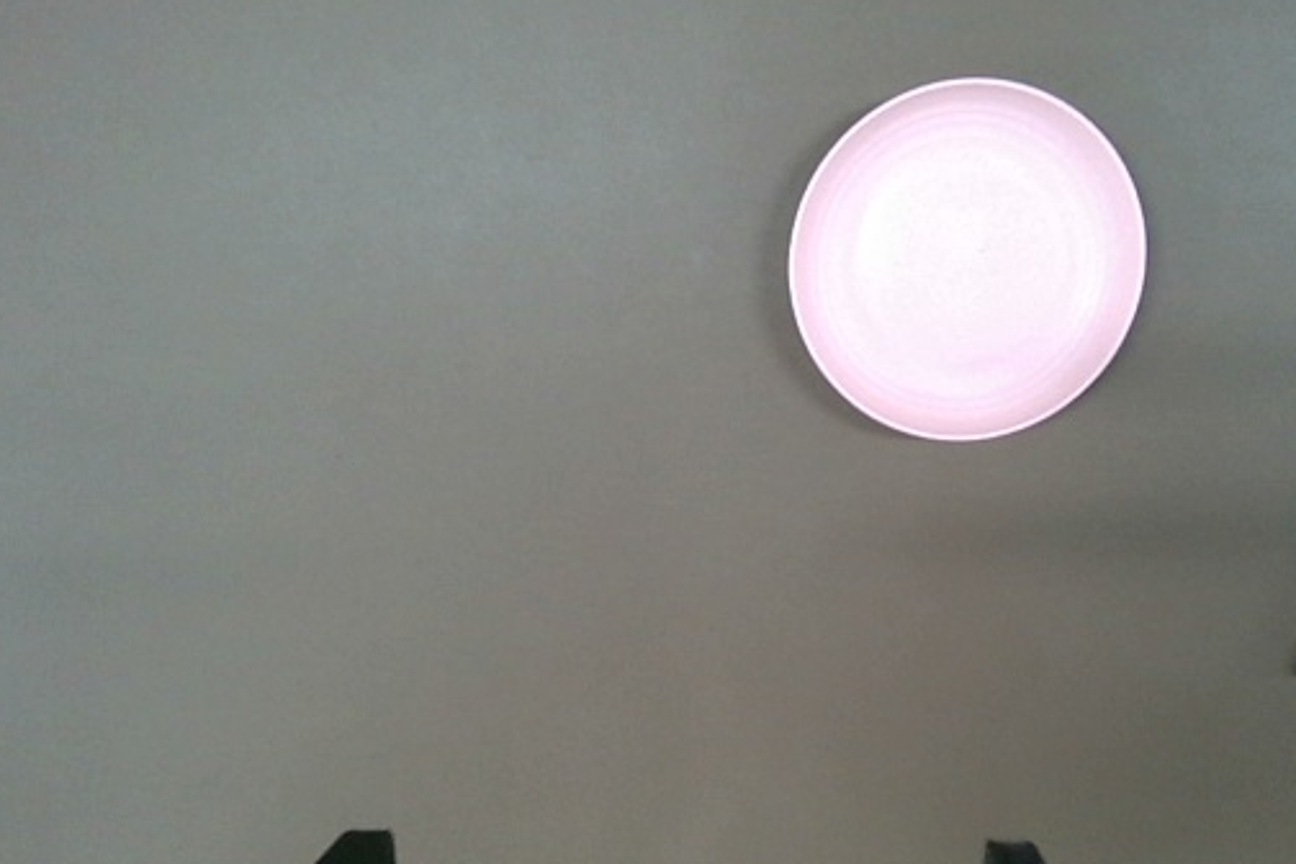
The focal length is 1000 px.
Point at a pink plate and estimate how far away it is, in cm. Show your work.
Pixel: (970, 227)
Edge pixels: (968, 81), (968, 438)
Span in the image = 438 - 81 = 357 px
Real span ≈ 19.6 cm
Distance = focal length × real span / span in the image = 1000 × 19.6 / 357 = 54.9 cm
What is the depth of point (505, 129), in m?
0.58
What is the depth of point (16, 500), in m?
0.67
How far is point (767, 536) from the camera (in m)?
0.64
